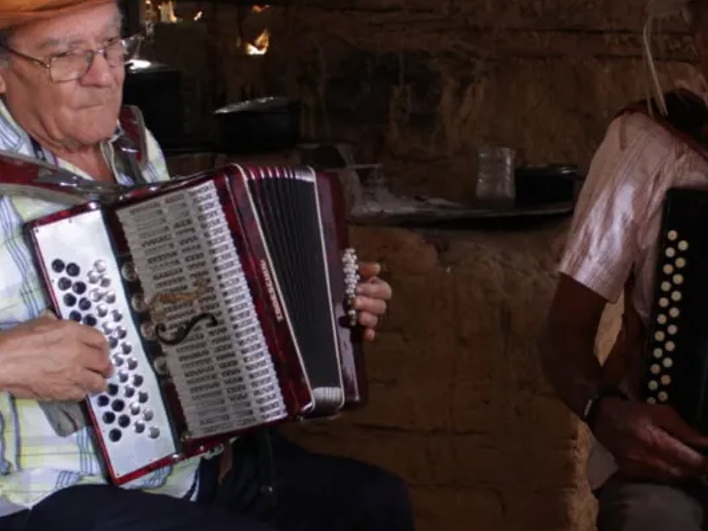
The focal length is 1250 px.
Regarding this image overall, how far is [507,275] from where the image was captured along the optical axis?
4.13 metres

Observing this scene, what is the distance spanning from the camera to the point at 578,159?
5067 mm

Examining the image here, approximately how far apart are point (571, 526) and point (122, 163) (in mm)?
2164

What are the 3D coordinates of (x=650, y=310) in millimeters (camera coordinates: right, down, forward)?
(574, 87, 2373)

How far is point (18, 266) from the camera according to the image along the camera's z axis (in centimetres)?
237

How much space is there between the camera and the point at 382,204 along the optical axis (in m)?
4.71

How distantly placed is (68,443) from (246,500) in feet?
1.39

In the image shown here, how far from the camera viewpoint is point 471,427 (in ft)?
13.8

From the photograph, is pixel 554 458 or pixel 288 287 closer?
pixel 288 287

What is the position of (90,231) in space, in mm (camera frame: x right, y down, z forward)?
(-465, -60, 2271)

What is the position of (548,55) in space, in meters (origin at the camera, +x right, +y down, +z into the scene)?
(0.79, -0.85, 5.00)

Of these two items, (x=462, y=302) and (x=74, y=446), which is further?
(x=462, y=302)

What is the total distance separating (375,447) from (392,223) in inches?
30.6

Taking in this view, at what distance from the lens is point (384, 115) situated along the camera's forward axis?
529 centimetres

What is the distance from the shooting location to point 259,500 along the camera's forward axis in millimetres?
2606

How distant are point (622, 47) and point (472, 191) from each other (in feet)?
2.74

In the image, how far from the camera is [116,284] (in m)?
2.29

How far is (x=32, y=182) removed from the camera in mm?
2376

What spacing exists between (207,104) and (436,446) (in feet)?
6.83

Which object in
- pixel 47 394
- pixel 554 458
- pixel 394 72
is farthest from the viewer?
pixel 394 72

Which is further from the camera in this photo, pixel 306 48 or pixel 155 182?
pixel 306 48

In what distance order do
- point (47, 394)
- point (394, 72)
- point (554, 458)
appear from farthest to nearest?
point (394, 72) > point (554, 458) > point (47, 394)

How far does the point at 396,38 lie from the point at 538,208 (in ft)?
3.89
